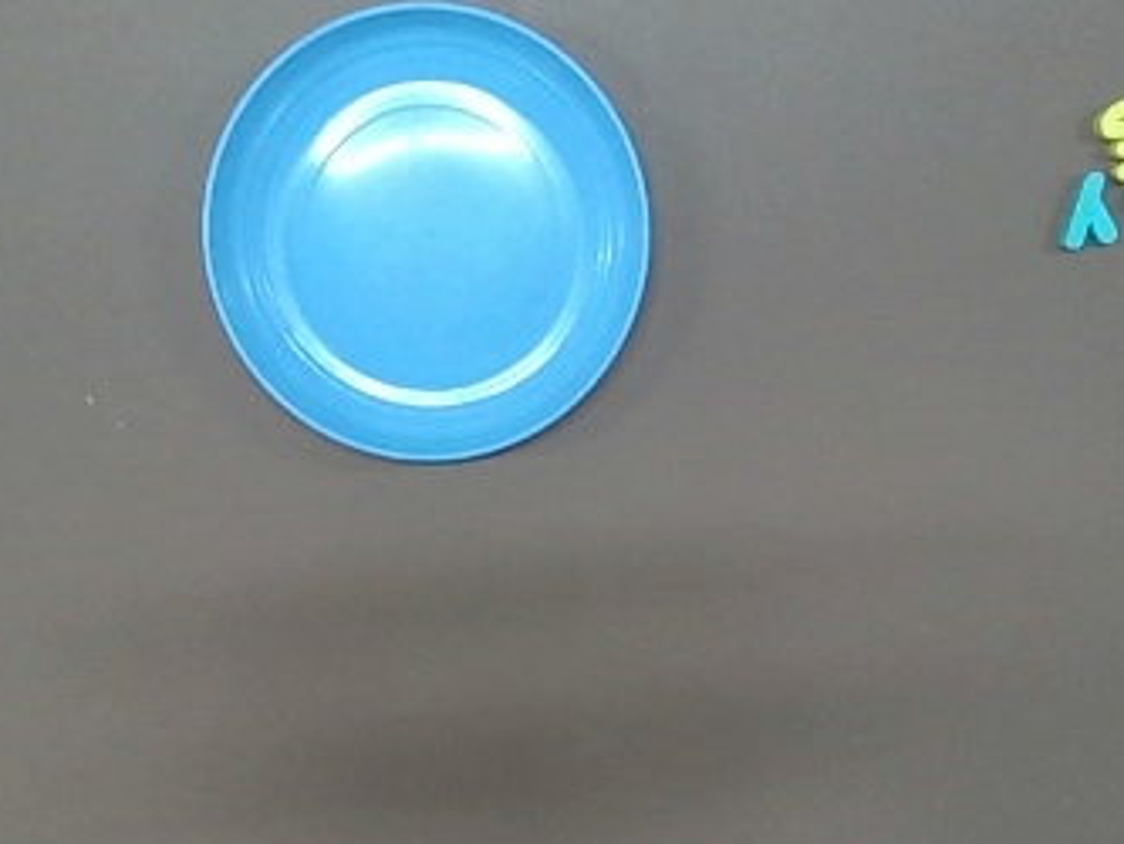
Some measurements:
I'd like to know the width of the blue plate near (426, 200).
198 mm

